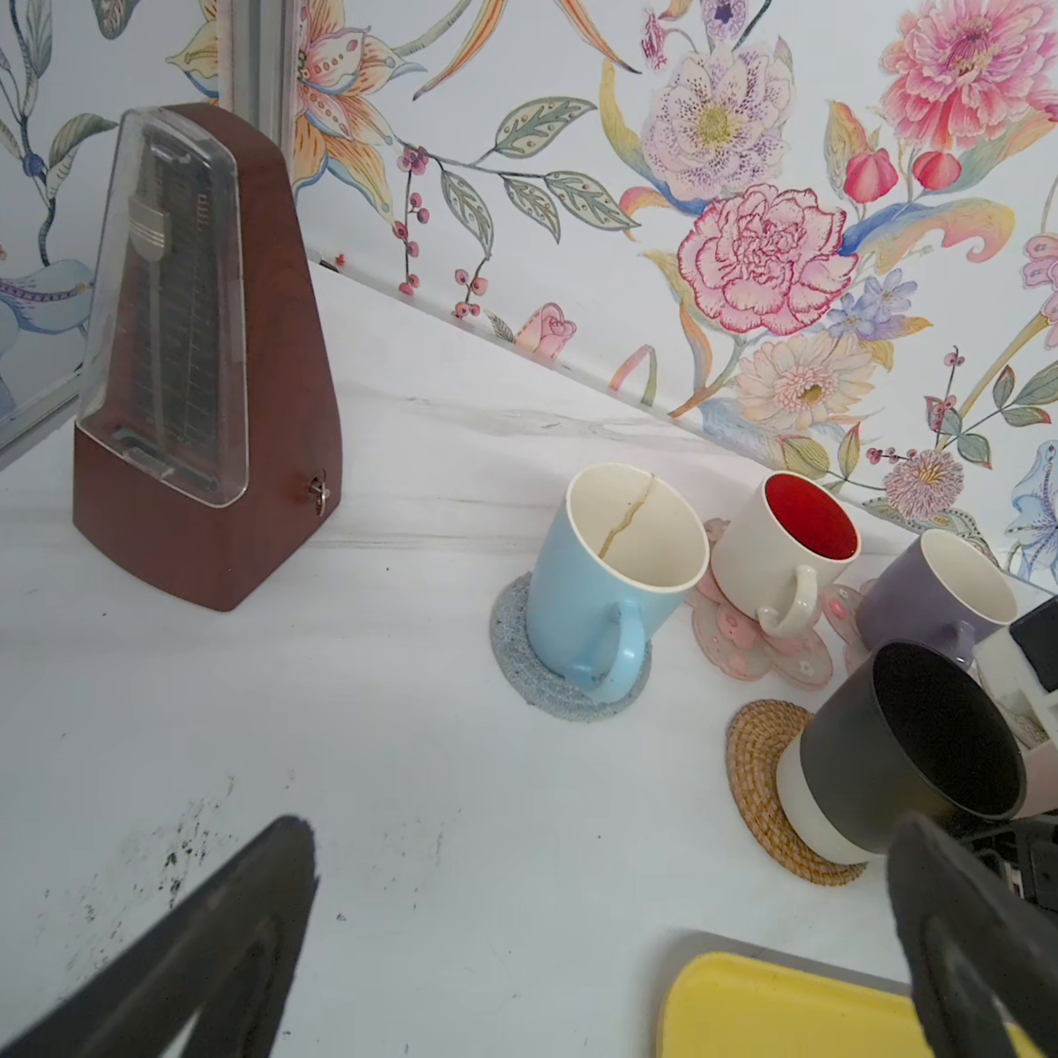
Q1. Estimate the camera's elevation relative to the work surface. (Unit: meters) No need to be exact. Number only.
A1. 0.30

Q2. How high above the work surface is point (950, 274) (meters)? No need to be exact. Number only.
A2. 0.21

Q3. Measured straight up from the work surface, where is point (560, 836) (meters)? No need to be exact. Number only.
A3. 0.00

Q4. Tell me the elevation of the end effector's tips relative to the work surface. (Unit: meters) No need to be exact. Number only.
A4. 0.21

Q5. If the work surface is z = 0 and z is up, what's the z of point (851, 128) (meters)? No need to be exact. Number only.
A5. 0.27

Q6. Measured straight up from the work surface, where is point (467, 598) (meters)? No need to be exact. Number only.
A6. 0.00

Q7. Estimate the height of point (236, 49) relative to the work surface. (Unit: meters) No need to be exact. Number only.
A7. 0.13

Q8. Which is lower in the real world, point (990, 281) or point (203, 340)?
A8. point (203, 340)

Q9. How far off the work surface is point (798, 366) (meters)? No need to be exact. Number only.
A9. 0.08

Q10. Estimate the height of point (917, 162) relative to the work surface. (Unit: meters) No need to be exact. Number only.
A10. 0.27

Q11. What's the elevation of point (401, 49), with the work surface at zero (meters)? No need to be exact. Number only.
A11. 0.17

